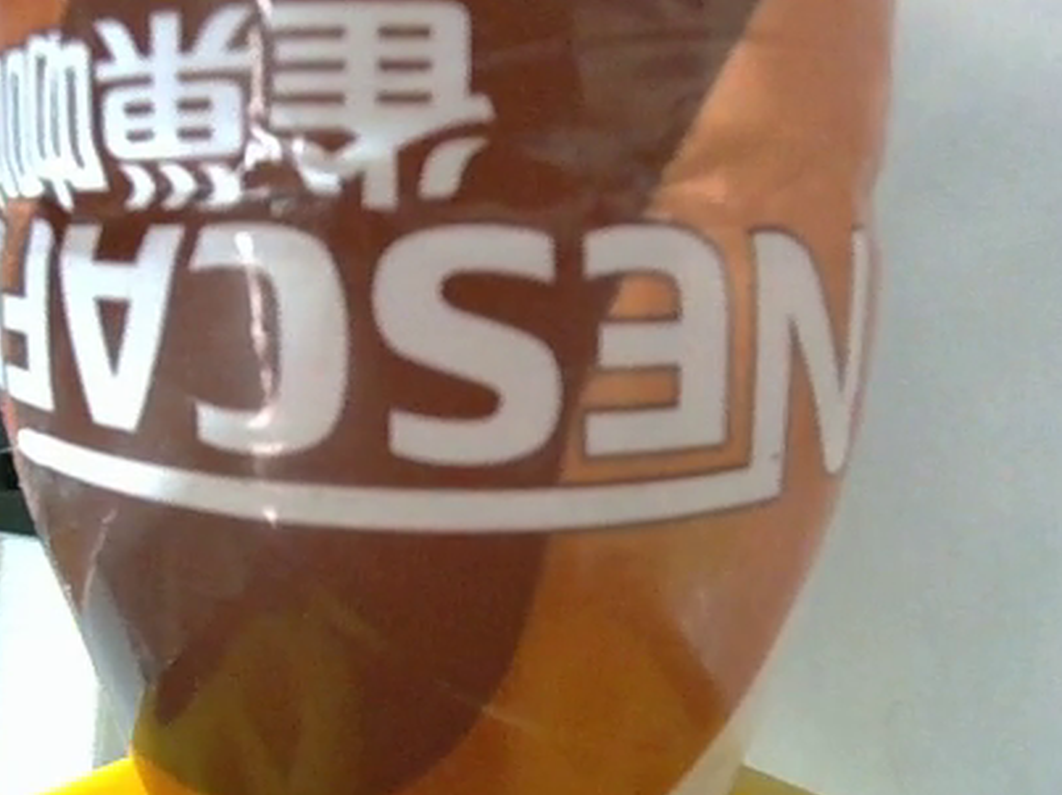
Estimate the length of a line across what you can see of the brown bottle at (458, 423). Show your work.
True size ≈ 5.2 cm
Opposite edges: (11, 423), (852, 423)
Size in the image = 852 - 11 = 841 px
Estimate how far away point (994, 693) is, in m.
0.11
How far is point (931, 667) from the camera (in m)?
0.11
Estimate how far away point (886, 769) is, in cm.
11.2
